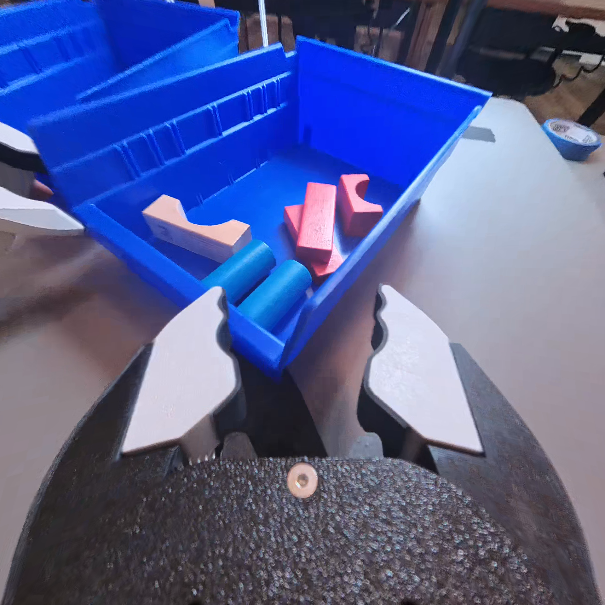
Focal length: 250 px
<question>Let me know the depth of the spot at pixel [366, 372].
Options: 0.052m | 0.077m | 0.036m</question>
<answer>0.077m</answer>
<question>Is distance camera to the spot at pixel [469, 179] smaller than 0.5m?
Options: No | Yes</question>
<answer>Yes</answer>
